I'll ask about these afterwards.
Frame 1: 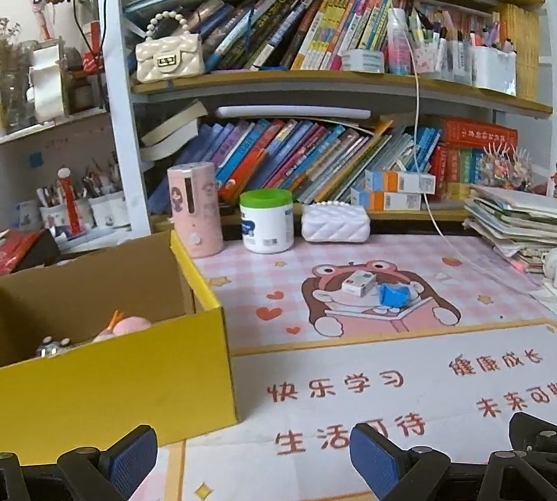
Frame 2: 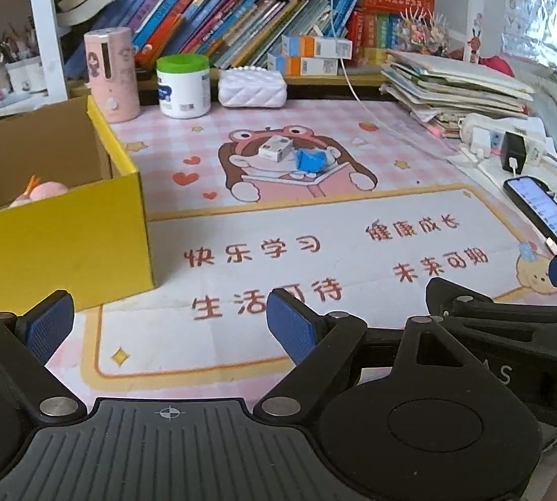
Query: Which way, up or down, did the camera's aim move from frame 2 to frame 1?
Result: up
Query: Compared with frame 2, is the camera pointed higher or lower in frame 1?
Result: higher
